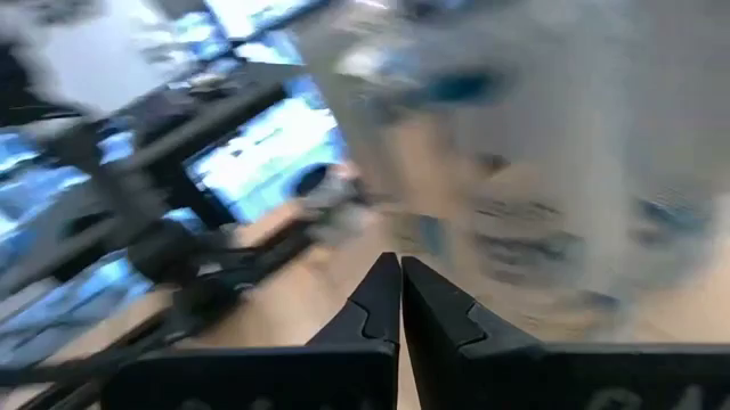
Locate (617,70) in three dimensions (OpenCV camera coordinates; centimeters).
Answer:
(7.0, -3.9, 10.5)

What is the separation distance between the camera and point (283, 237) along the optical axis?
58.3 cm

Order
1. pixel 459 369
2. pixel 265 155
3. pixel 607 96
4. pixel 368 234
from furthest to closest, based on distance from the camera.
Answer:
1. pixel 265 155
2. pixel 368 234
3. pixel 607 96
4. pixel 459 369

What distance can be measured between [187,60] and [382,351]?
3085 mm

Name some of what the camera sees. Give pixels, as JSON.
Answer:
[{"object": "can", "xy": [548, 171]}]

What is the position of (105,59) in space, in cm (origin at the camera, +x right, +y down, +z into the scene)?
(-177.3, -96.3, 242.9)

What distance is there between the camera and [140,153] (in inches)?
32.20

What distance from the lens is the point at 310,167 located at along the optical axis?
392 mm

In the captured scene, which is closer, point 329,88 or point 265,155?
point 329,88

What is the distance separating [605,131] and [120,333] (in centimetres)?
70.1

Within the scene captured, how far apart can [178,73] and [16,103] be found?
2.674 meters

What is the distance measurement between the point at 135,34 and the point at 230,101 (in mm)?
2208

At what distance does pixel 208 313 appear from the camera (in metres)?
0.507

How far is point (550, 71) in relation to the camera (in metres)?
0.105

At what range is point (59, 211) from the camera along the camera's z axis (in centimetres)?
103.4

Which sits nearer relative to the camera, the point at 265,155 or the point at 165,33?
the point at 165,33

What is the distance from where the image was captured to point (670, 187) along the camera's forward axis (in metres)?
0.132

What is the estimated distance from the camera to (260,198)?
268.2 cm
